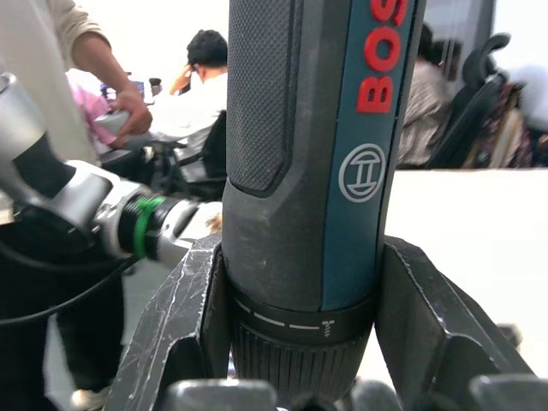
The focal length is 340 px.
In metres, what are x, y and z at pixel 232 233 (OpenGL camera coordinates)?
(-0.009, -0.006, -0.072)

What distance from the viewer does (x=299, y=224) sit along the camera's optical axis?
2.54 inches

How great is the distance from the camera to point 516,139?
3.380 feet

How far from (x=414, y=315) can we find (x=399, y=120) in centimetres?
3.8

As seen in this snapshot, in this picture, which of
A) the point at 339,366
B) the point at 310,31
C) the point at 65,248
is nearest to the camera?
the point at 310,31

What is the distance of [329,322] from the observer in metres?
0.07

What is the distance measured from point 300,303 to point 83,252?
0.872 feet

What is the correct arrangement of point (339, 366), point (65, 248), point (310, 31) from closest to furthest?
point (310, 31), point (339, 366), point (65, 248)

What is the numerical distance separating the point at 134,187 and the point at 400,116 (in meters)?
0.27

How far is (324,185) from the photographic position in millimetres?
62

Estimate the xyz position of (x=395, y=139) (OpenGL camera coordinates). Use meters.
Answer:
(0.023, 0.013, -0.066)

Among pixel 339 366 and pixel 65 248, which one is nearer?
pixel 339 366

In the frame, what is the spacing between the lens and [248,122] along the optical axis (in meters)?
0.06

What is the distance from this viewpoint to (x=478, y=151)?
105.2 cm

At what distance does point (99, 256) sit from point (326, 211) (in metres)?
0.28

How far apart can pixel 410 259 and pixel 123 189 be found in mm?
263

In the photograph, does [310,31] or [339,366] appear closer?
[310,31]

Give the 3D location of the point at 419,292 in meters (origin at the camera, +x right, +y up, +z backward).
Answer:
(0.027, -0.017, -0.064)

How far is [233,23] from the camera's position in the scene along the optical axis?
0.06 meters

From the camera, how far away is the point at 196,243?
0.08 metres

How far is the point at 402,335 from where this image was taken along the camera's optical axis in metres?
0.07

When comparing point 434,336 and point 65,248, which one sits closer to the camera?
point 434,336
